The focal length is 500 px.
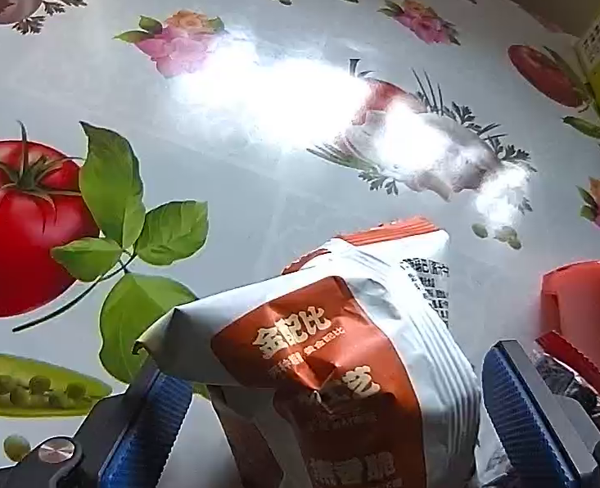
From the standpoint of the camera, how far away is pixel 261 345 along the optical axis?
86 mm

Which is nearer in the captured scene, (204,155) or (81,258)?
(81,258)

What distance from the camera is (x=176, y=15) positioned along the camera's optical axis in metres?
0.225

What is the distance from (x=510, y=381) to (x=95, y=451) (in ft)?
0.271

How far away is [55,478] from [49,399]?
0.057 m

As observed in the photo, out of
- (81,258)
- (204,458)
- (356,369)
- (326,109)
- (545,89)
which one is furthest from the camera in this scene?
(545,89)

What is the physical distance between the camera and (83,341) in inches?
5.18

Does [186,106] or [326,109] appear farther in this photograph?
[326,109]

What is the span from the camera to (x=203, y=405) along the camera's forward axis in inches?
5.22

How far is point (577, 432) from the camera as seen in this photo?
7.7cm

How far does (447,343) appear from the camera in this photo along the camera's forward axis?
9.4cm

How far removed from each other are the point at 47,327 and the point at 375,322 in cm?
9.5

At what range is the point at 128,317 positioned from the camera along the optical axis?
0.140 metres

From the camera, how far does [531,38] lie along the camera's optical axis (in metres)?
0.353

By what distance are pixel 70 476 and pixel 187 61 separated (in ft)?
0.593

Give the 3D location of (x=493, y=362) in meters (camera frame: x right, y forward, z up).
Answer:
(0.044, 0.108, -0.028)

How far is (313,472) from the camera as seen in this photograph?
85 mm

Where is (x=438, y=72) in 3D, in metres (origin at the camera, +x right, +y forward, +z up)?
(0.078, 0.267, 0.098)

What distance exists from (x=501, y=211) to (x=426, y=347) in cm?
14.5

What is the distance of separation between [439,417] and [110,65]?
184 mm

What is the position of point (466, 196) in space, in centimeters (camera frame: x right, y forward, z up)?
(7.4, 21.3, 2.1)

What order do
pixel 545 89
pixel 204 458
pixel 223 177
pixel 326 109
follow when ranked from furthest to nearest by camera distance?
pixel 545 89, pixel 326 109, pixel 223 177, pixel 204 458

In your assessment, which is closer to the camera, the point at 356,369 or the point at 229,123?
the point at 356,369
